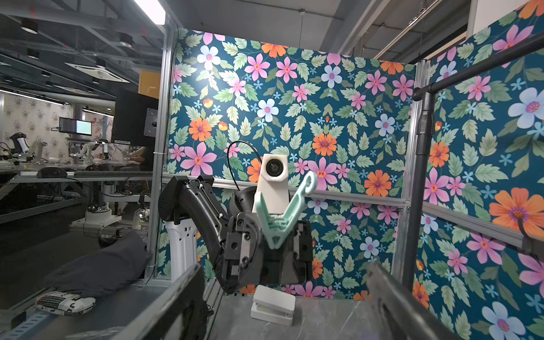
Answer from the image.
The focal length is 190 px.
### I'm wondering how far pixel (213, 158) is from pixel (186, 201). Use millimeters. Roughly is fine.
347 mm or so.

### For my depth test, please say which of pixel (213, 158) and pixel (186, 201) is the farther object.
Looks like pixel (213, 158).

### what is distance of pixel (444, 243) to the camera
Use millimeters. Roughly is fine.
I'd say 651 mm.

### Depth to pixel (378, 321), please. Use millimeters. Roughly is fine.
The camera is 67 mm from pixel (378, 321).

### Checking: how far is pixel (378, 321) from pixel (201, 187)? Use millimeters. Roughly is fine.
Somewhere around 418 mm.

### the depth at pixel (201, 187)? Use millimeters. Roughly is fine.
427 mm from the camera.

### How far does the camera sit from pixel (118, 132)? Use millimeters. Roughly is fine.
733 mm from the camera.

